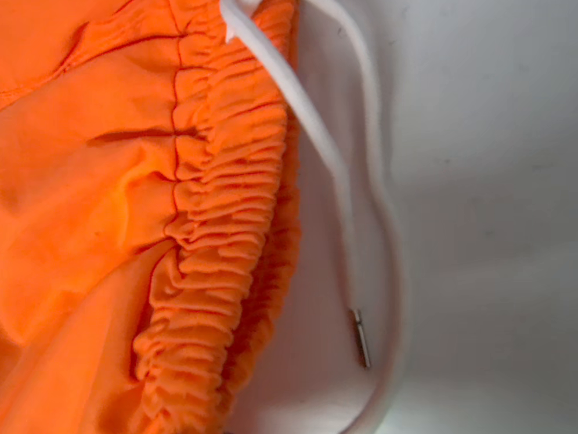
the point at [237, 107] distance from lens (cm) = 11.9
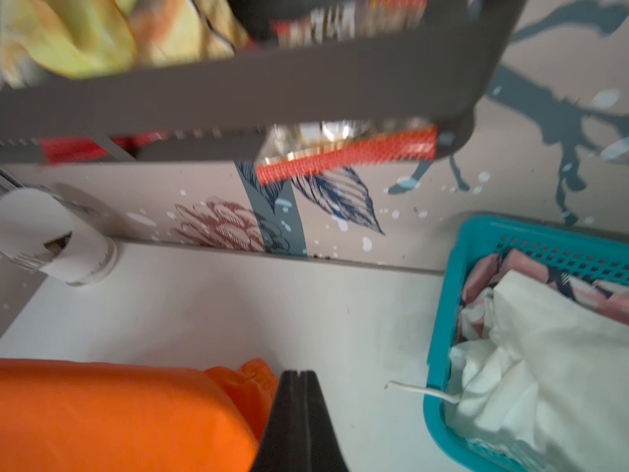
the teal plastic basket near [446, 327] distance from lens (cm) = 30.9
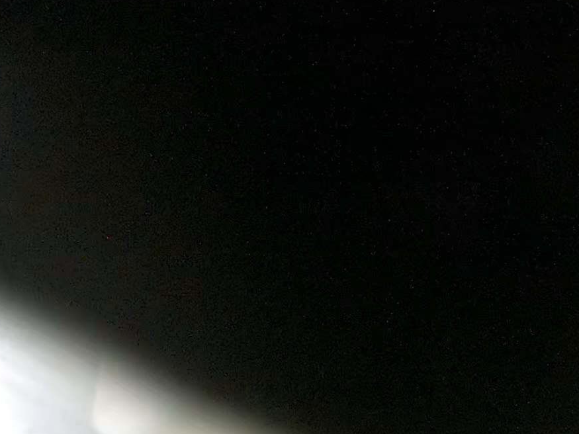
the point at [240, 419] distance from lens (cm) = 10.0
